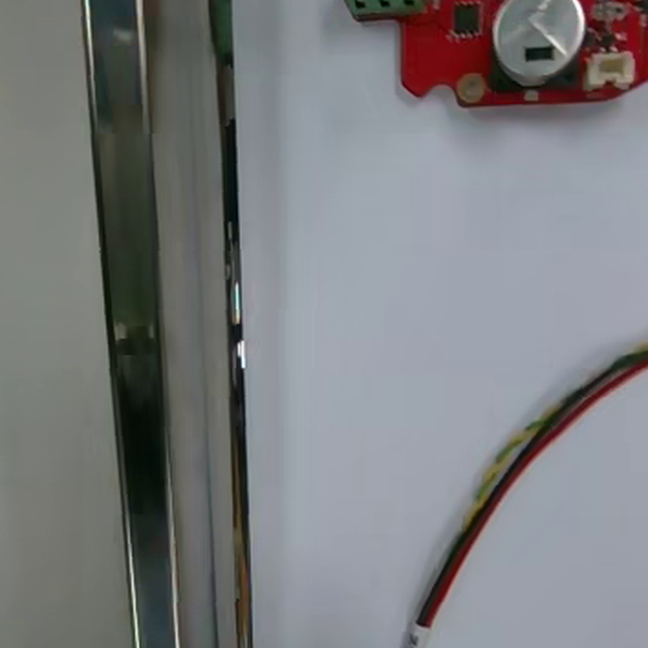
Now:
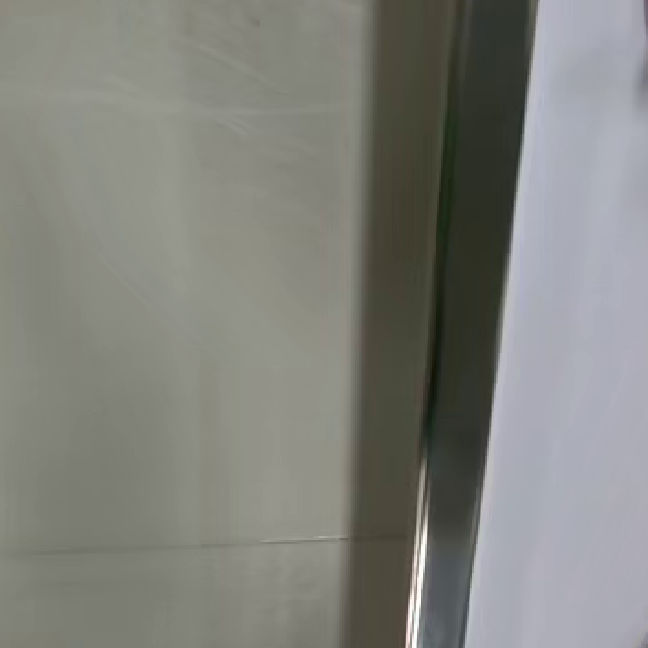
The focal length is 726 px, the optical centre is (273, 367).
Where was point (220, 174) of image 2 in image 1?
out of view
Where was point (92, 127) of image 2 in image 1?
out of view
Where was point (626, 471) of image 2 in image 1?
out of view
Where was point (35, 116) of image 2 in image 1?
out of view
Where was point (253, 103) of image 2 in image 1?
out of view
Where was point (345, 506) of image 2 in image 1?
out of view
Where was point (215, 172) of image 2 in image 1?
out of view
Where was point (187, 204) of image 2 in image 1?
out of view
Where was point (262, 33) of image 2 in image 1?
out of view
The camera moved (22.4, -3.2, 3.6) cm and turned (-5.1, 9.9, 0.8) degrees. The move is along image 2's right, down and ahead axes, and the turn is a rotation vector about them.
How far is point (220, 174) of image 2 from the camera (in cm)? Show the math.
Same point in image 1: out of view, so can't triangulate
Depth by eye ~ 13.9 cm
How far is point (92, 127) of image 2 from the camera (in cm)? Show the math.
Same point in image 1: out of view, so can't triangulate
Depth by eye ~ 13.4 cm
